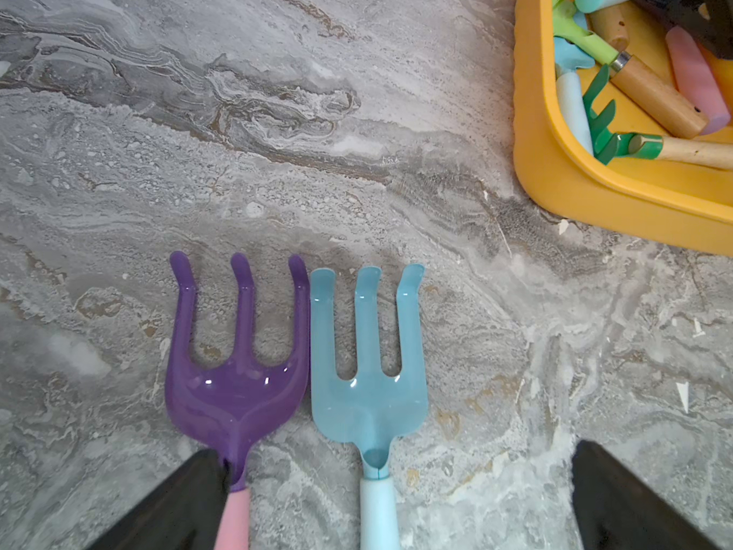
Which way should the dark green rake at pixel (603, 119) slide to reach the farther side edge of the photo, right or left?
left
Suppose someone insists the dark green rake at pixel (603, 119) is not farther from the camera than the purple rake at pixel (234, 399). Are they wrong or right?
wrong
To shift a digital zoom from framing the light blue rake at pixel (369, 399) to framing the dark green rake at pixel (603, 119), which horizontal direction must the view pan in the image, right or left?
right
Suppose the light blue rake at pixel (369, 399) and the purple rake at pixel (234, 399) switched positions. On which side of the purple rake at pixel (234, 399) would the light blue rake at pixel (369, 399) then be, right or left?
left
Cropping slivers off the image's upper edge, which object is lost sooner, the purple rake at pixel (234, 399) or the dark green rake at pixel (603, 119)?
the dark green rake
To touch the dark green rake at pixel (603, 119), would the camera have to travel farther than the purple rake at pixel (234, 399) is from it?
yes
